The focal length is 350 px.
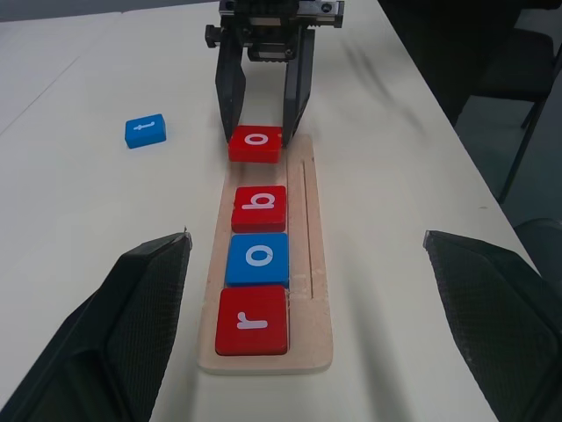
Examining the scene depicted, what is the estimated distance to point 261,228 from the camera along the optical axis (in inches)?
7.50

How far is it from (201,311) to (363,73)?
0.934 feet

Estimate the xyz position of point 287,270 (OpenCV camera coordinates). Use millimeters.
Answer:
(3, 28, 170)

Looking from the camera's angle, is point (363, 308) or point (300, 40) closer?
point (363, 308)

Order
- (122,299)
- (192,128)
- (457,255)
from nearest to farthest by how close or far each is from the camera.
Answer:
(122,299), (457,255), (192,128)

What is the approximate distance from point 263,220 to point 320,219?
3.9 centimetres

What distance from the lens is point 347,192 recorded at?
0.229 meters

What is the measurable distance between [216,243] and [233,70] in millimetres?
123

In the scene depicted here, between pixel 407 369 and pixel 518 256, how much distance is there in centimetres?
9.7

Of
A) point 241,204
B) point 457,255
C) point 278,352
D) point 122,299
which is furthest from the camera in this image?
point 241,204

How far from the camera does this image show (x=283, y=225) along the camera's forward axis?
0.628 ft

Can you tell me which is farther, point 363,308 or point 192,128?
point 192,128

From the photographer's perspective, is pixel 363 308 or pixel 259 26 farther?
pixel 259 26

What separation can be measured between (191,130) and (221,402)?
214 mm

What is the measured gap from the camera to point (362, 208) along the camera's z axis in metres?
0.218

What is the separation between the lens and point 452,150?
0.839ft

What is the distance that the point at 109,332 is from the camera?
60 millimetres

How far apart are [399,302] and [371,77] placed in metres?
0.245

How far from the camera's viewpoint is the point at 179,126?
0.295 m

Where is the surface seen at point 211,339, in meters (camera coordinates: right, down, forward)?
(-0.033, 0.059, 0.161)

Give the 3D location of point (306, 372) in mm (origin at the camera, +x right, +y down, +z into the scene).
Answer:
(11, 70, 151)

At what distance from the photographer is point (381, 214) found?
0.214 metres

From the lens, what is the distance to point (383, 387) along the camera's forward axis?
14.7cm
